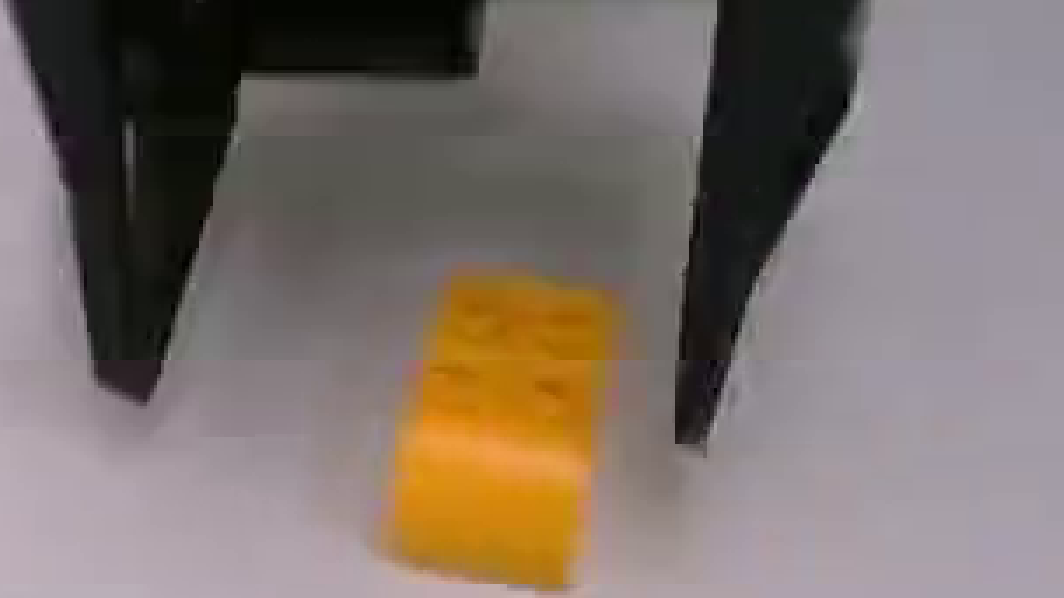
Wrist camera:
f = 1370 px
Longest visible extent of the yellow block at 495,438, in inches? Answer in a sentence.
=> End to end, the yellow block at 495,438 spans about 2.1 inches.
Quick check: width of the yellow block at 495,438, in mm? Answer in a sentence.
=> The width across the yellow block at 495,438 works out to 31 millimetres.
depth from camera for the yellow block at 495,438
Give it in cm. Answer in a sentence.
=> From the viewpoint of this photo, the yellow block at 495,438 is 22.6 centimetres away.
